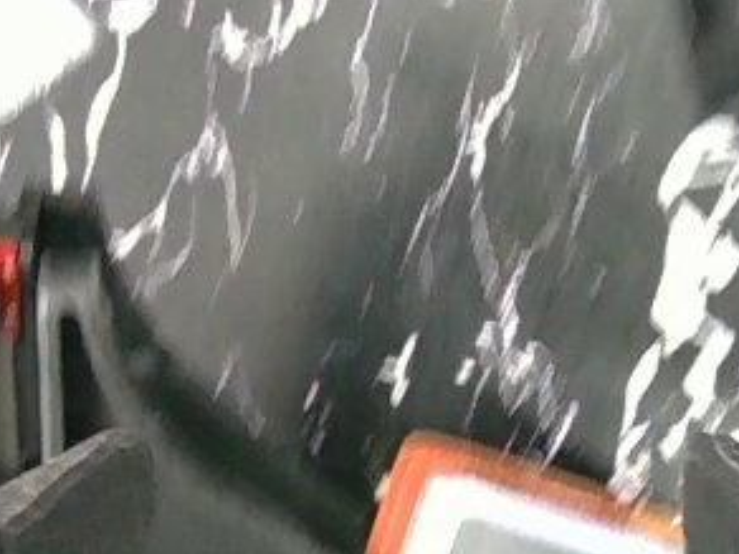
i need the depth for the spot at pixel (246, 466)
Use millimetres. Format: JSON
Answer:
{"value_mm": 279}
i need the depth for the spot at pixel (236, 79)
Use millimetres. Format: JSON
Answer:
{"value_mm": 326}
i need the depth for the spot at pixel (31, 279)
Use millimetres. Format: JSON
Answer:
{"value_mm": 224}
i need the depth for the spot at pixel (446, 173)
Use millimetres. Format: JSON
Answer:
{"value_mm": 289}
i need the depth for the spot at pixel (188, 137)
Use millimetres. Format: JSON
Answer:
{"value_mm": 337}
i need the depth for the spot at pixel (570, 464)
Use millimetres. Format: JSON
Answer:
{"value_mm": 274}
